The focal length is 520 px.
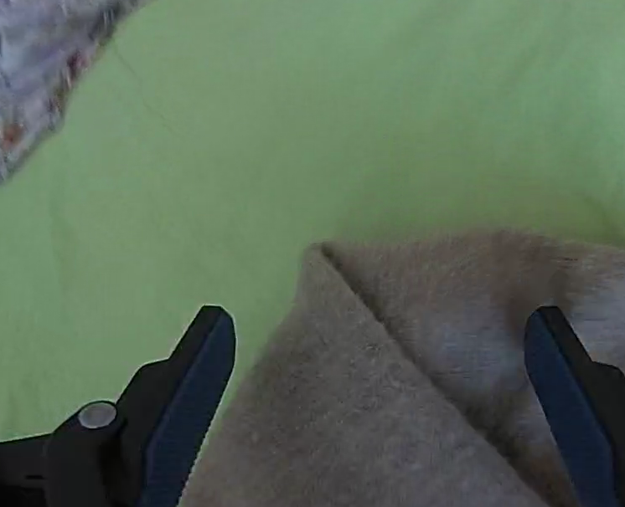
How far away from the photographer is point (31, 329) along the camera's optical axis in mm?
205

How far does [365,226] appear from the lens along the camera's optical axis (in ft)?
0.456

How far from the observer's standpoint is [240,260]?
6.15 inches

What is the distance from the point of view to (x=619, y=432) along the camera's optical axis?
6.7cm

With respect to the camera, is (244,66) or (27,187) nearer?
(244,66)

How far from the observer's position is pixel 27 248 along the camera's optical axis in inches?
8.53

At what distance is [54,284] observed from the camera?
0.659 ft

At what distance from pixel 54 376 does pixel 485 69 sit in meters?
0.195

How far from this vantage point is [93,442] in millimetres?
71

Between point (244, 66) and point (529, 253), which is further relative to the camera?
point (244, 66)

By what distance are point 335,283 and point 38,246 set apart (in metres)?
0.158

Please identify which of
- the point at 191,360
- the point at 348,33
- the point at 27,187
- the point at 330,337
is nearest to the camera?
the point at 191,360

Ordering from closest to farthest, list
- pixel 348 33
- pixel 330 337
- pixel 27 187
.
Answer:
1. pixel 330 337
2. pixel 348 33
3. pixel 27 187

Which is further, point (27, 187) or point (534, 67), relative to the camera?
point (27, 187)

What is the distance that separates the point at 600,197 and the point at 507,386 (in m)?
0.051

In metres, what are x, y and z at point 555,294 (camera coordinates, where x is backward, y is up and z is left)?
(-0.101, -0.010, -0.051)

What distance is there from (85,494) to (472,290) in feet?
0.276

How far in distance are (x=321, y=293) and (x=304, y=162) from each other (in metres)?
0.046

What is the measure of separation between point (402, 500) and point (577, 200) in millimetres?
81

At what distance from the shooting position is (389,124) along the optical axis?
139 millimetres

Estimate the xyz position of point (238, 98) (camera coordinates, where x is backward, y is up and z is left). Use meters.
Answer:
(-0.167, 0.051, 0.025)

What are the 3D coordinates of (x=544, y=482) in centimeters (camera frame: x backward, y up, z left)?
(-9.4, -5.0, -4.7)

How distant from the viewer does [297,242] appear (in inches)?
5.82
